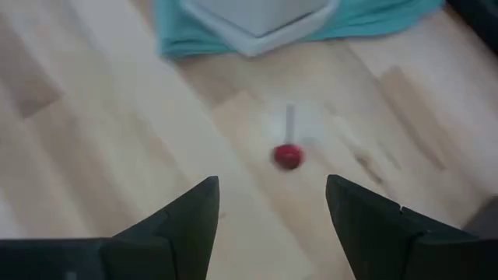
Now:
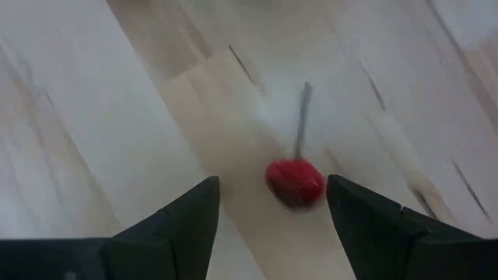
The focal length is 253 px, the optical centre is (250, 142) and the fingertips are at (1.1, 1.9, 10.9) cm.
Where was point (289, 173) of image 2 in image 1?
[284, 151]
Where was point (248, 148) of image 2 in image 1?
[260, 141]
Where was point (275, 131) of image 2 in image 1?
[275, 130]
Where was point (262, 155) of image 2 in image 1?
[269, 143]
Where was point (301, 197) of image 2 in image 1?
[293, 163]
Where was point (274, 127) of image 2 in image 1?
[274, 128]
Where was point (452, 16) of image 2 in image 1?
[368, 60]
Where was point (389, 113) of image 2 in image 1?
[337, 116]
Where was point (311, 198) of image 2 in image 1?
[298, 163]
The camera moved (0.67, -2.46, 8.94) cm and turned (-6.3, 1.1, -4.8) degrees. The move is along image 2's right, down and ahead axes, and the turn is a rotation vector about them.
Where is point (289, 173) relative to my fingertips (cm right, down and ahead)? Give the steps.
Same point in image 1: (284, 151)
Lens distortion: small
With the camera's turn undone = (284, 151) rotated by (6.3, -1.1, 4.8) degrees = (279, 126)
Shift in y = 126 - 173 = -47 px
Pixels from centre = 126 - 142 = -16 px
Depth = (focal length * move down - pixels from centre * move ahead) / shift = (253 * (-2.46) - (-16) * 8.94) / (-47) = (-622.38 - (-143.04)) / (-47) = -479.34 / (-47) = 10.2 cm
Right of the camera = (x - centre x) * depth / focal length = (289 - 250) * 10.2 / 253 = 1.6 cm
Down from the camera = (y - centre y) * depth / focal length = (173 - 142) * 10.2 / 253 = 1.2 cm
Offset = (right, down, depth) - fingertips = (1.6, 1.2, 10.2) - (1.1, 1.9, 10.9) = (0.5, -0.7, -0.7) cm
Between the fingers? yes
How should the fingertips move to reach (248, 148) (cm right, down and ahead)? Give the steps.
Same point in image 1: (260, 141)
Lens distortion: small
With the camera's turn undone = (260, 141) rotated by (6.3, -1.1, 4.8) degrees = (256, 114)
Shift in y = 114 - 148 = -34 px
Pixels from centre = 114 - 142 = -28 px
Depth = (focal length * move down - pixels from centre * move ahead) / shift = (253 * (-2.46) - (-28) * 8.94) / (-34) = (-622.38 - (-250.32)) / (-34) = -372.06 / (-34) = 10.9 cm
Right of the camera = (x - centre x) * depth / focal length = (248 - 250) * 10.9 / 253 = -0.1 cm
Down from the camera = (y - centre y) * depth / focal length = (148 - 142) * 10.9 / 253 = 0.3 cm
Offset = (right, down, depth) - fingertips = (-0.1, 0.3, 10.9) - (1.1, 1.9, 10.9) = (-1.2, -1.6, 0.0) cm
Between the fingers? maybe
